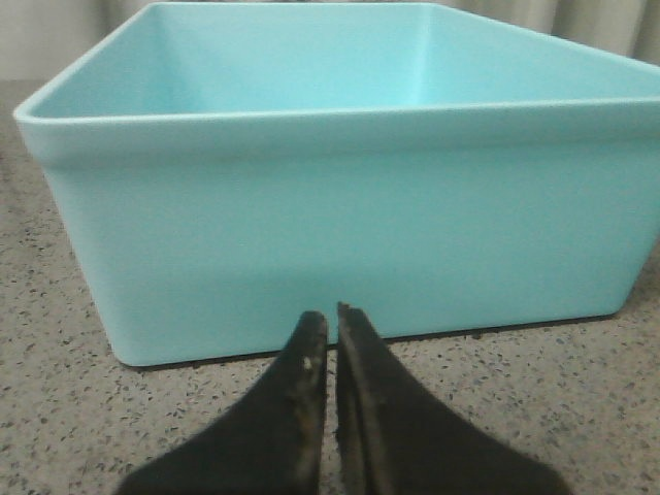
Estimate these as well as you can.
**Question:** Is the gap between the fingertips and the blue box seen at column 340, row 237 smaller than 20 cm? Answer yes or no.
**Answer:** Yes

